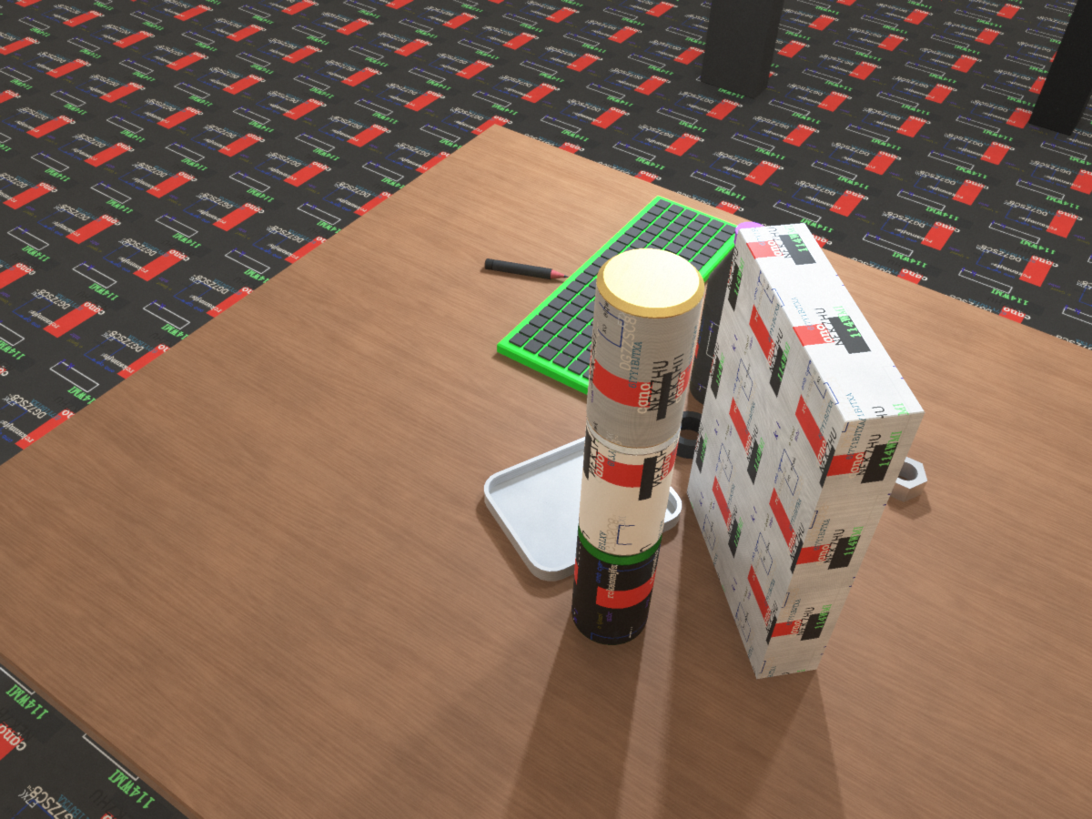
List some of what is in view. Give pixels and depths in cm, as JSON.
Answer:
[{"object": "can", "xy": [611, 592], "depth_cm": 78.8}]

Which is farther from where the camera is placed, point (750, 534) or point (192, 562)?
point (192, 562)

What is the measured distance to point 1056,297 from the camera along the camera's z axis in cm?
239.9

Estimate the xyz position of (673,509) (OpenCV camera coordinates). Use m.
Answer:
(0.121, 0.094, 0.949)

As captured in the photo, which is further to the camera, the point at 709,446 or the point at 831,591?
the point at 709,446

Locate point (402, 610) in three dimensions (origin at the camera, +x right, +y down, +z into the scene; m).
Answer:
(-0.124, 0.173, 0.866)

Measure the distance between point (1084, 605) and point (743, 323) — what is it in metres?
0.424

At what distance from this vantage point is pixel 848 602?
883 millimetres

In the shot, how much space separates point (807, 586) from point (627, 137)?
2.313 meters

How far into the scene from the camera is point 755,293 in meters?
0.730

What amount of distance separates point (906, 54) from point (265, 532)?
304.9 cm

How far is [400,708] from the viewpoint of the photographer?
0.801m

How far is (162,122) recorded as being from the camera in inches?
112.47

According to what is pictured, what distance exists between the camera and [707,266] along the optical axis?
47.20 inches

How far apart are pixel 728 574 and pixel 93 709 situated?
20.91 inches

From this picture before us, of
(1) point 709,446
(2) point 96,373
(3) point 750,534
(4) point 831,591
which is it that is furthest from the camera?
(2) point 96,373

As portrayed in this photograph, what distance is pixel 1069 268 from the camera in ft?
8.137

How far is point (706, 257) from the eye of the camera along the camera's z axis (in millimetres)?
1205
